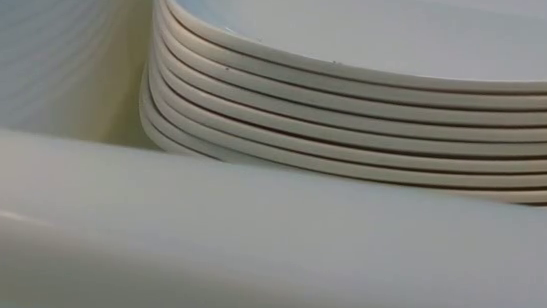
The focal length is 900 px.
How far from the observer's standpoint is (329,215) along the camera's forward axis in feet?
0.439

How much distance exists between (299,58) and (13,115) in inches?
3.90

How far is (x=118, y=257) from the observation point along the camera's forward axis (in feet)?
0.412

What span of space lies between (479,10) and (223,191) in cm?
30.1

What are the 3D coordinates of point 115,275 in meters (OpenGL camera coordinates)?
(-0.022, -0.017, -0.126)

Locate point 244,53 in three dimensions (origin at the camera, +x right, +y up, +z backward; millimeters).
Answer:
(-10, 36, -325)

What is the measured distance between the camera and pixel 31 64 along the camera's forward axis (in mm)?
303

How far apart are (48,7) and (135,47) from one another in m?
0.092

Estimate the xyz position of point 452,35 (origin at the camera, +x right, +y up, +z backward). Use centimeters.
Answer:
(7.6, 5.0, -38.9)

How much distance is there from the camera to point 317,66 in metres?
0.321

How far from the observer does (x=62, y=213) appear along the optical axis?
0.427 ft

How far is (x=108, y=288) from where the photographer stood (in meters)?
0.127

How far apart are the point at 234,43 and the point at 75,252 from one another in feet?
0.674

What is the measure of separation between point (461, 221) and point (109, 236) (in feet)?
0.170

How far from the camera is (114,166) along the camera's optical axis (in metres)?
0.141

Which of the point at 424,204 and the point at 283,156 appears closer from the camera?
the point at 424,204

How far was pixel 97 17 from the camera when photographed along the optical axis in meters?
0.365

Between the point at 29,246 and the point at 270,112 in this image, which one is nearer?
the point at 29,246

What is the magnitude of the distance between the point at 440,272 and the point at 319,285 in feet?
0.056

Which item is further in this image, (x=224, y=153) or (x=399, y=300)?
(x=224, y=153)

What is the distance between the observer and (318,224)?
13.2cm
